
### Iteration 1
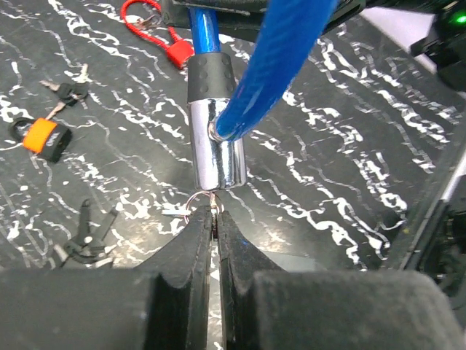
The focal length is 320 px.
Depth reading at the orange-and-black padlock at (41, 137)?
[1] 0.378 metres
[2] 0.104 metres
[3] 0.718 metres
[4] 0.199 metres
[1] 0.378 metres


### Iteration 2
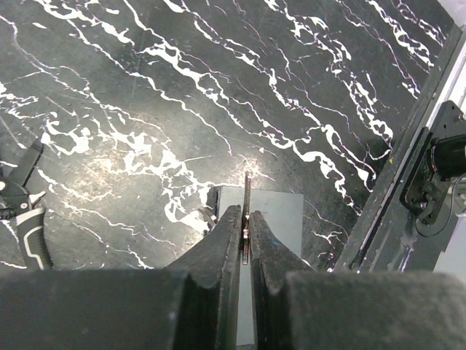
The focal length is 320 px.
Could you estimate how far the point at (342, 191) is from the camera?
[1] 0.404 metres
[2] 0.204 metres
[1] 0.404 metres

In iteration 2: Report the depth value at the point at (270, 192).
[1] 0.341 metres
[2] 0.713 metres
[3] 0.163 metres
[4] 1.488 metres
[1] 0.341 metres

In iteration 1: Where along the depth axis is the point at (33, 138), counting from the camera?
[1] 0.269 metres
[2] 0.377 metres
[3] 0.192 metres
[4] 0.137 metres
[2] 0.377 metres

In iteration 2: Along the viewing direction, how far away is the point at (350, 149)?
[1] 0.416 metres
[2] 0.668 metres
[1] 0.416 metres

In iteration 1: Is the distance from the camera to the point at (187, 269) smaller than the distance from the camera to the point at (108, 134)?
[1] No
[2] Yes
[2] Yes

